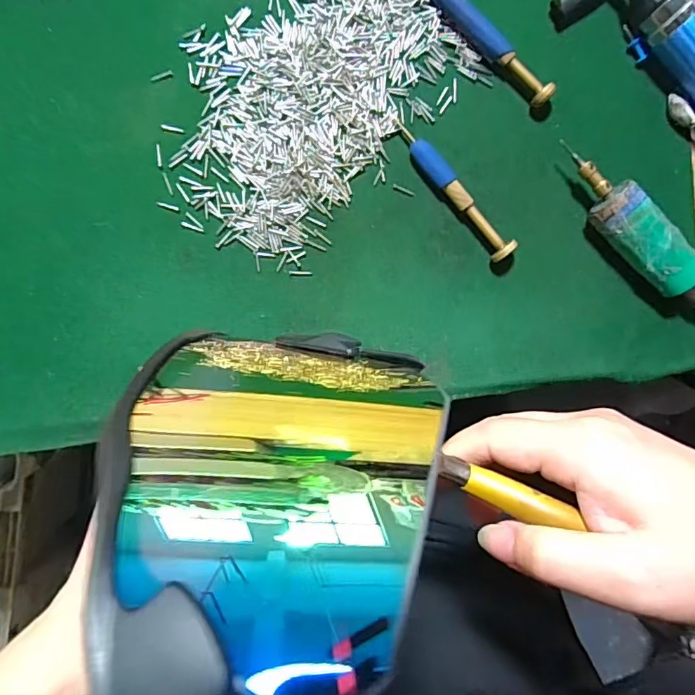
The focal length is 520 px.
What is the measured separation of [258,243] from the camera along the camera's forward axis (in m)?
0.28

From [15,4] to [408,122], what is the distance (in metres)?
0.21

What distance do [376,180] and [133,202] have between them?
0.13 meters

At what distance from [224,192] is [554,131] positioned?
0.621 feet

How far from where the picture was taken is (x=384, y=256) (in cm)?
28.4

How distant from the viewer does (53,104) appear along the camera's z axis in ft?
0.88

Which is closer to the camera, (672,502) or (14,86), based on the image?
(672,502)

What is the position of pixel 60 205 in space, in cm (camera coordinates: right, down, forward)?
(-14.9, -7.4, 26.7)

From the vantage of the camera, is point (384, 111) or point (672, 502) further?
point (384, 111)

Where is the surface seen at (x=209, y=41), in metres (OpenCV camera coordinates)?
(-0.074, -0.164, 0.271)

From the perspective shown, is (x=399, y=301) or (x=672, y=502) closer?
(x=672, y=502)

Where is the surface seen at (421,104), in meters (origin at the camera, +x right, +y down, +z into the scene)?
(0.041, -0.135, 0.281)

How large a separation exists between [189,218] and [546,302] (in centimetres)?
20.4

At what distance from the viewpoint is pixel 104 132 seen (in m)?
0.27

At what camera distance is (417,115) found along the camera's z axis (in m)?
0.28

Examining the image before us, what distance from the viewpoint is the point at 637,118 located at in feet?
0.96

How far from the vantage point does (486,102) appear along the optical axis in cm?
28.6

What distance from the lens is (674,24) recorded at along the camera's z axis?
0.27 m

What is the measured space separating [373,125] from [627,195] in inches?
5.51

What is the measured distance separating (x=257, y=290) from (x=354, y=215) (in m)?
0.07

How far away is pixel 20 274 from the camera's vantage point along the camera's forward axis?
266 millimetres
